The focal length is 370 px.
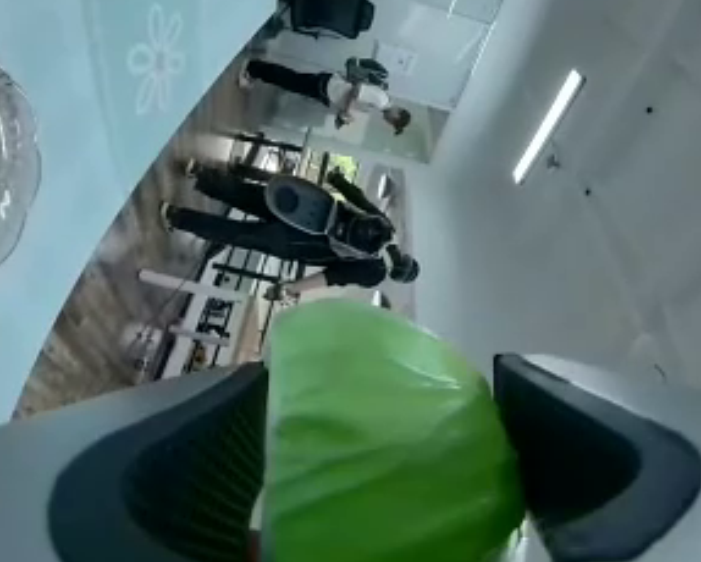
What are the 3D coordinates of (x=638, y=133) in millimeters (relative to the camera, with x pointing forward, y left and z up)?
(2623, -2663, 1228)

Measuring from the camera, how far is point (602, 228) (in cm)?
313.9

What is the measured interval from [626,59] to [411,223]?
114.81 inches

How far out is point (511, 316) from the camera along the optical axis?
3875mm

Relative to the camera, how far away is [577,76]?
92.78 inches

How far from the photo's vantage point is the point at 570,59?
3076 millimetres

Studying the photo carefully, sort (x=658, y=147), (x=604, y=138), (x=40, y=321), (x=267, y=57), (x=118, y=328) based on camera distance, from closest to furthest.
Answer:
(x=40, y=321) → (x=118, y=328) → (x=658, y=147) → (x=604, y=138) → (x=267, y=57)

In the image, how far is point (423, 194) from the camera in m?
4.545

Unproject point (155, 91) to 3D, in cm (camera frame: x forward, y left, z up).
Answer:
(45.0, 28.9, 25.9)

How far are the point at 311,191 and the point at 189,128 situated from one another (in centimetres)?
104.2

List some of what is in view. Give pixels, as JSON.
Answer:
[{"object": "vegetable", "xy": [384, 509]}]

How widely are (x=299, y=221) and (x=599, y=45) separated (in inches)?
140.97

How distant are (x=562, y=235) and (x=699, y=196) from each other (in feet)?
5.198

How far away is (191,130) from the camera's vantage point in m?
2.387

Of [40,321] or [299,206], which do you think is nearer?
[40,321]

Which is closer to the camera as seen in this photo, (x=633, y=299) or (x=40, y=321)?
(x=40, y=321)

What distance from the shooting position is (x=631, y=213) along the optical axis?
279.8 cm

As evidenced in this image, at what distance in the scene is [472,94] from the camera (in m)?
3.708
